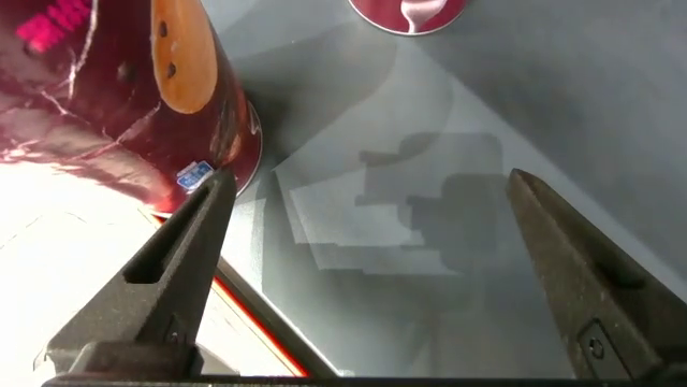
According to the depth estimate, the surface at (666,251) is 16.7 cm from the camera.
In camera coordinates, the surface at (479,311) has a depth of 15.6 cm.
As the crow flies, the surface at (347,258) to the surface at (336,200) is 2.7 cm.
